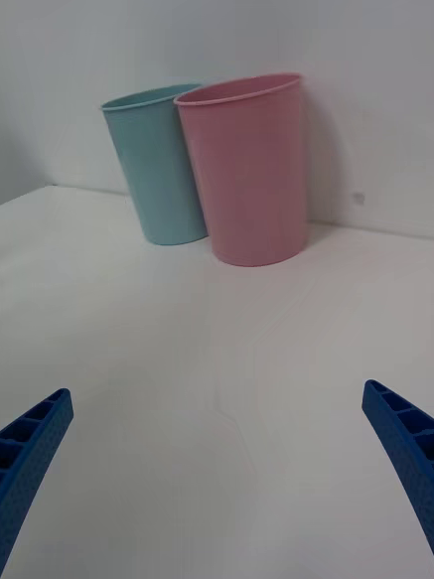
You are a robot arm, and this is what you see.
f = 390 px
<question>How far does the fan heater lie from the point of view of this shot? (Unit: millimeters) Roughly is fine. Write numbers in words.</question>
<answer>no fan heater in view</answer>
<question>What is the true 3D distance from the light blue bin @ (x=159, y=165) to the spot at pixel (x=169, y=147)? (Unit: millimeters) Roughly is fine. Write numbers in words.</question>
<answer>thirty-one millimetres</answer>
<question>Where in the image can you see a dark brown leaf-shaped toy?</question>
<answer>not in frame</answer>
